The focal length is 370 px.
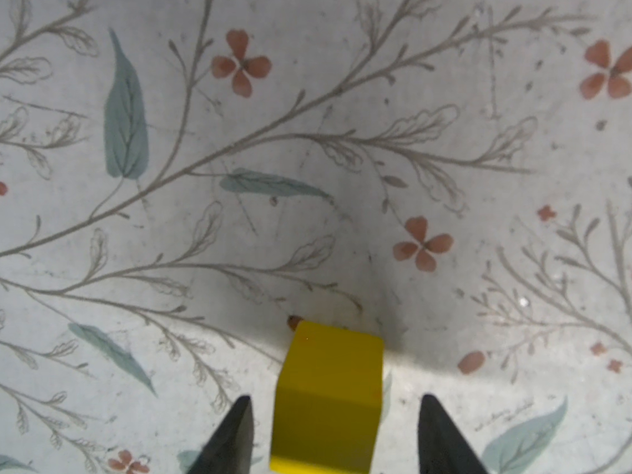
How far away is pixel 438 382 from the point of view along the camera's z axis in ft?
0.365

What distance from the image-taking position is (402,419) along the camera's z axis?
0.387 ft

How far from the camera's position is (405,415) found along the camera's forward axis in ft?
0.384

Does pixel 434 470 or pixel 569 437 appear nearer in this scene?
pixel 434 470

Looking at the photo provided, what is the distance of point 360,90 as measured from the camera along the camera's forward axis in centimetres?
8.7

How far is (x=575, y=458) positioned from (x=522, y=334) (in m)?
0.042

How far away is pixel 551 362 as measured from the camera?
0.102 metres

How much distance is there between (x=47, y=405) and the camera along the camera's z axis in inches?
5.71

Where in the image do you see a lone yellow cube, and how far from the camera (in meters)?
(329, 402), 0.088 meters

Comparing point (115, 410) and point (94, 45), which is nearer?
point (94, 45)

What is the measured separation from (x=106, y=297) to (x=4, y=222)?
0.122 feet

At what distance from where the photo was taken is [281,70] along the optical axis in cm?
8.9

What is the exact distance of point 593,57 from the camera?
75mm

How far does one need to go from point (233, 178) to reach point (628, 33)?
3.76 inches

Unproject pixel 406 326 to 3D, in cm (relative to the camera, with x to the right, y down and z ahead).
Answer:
(2.6, 2.3, 10.7)

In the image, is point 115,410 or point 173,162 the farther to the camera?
point 115,410

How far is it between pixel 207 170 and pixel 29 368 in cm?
10.0

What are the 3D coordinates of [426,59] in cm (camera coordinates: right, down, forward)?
(2.5, -3.8, 8.2)
